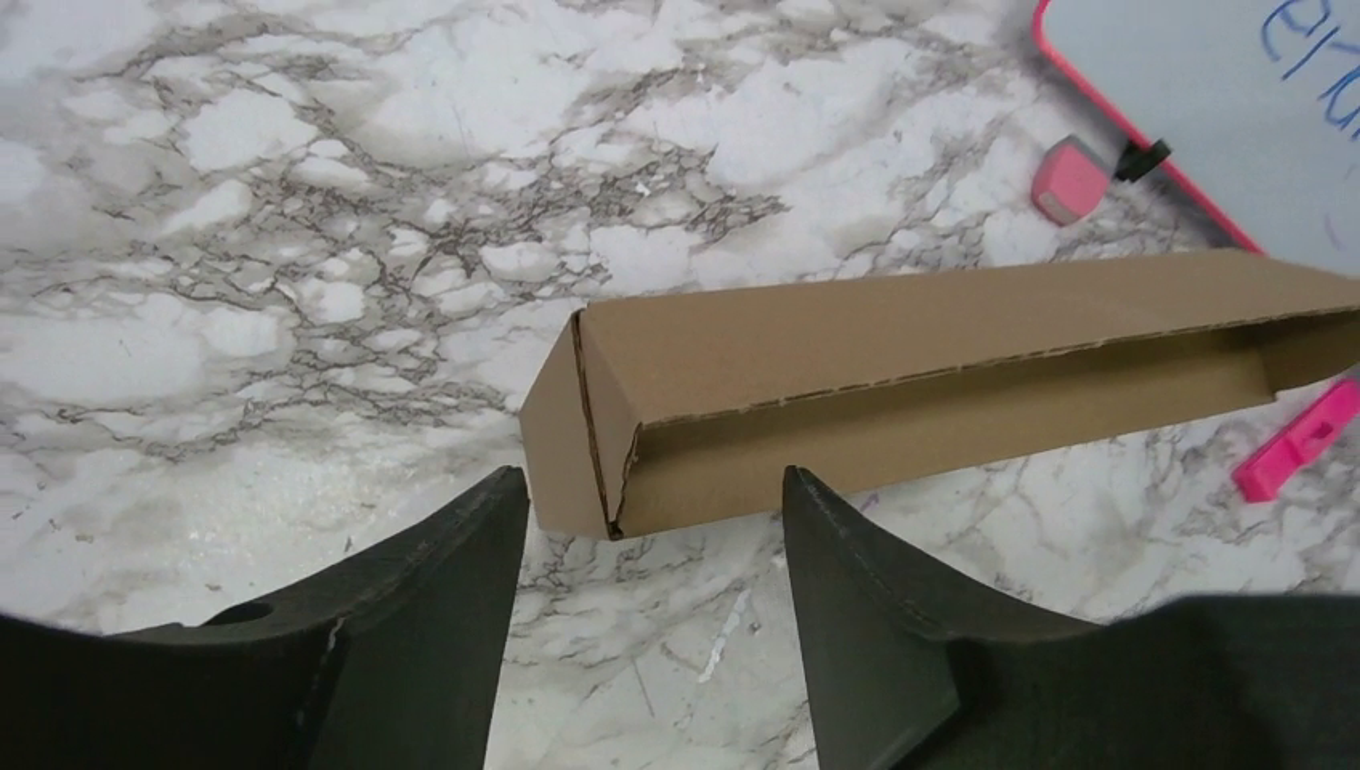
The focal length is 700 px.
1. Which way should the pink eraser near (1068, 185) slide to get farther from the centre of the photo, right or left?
right
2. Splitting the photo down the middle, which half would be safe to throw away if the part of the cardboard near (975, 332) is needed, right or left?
left
